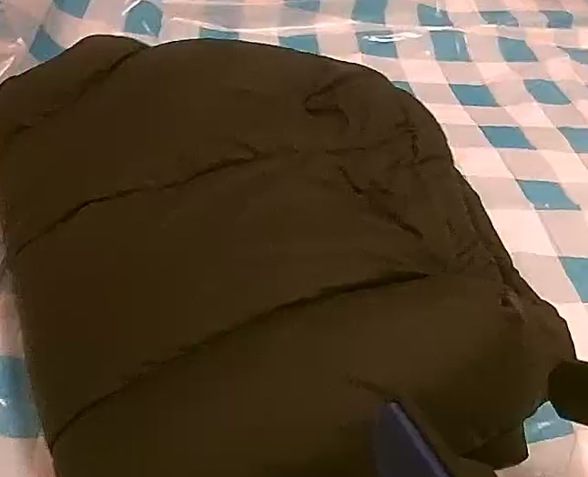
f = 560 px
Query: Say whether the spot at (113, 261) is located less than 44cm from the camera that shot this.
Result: Yes.
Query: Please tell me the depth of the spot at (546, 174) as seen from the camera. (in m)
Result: 0.550m.
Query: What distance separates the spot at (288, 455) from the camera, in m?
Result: 0.188m.
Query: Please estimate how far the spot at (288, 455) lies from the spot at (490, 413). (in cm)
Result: 9.3cm.
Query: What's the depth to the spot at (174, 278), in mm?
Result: 232mm.
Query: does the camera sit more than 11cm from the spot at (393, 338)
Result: Yes.
